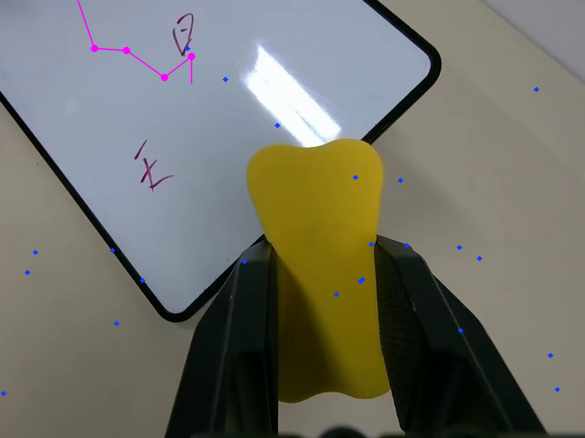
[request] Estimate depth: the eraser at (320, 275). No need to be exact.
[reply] That's 91 millimetres.
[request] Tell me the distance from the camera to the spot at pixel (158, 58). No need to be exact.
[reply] Its depth is about 215 millimetres.
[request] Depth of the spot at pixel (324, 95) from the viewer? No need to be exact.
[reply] About 185 millimetres from the camera.
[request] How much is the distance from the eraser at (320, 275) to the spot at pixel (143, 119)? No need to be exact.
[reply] I'd say 173 millimetres.
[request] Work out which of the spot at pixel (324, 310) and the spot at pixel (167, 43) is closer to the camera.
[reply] Should be the spot at pixel (324, 310).
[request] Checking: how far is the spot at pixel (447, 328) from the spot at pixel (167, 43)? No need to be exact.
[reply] Straight line: 220 millimetres.
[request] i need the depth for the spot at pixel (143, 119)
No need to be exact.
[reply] Depth: 216 millimetres.
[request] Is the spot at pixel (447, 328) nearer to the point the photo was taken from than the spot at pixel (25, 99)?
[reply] yes
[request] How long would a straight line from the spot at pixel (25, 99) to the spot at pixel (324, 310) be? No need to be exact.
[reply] My estimate is 256 millimetres.
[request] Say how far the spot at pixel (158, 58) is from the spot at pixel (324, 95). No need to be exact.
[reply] Approximately 107 millimetres.
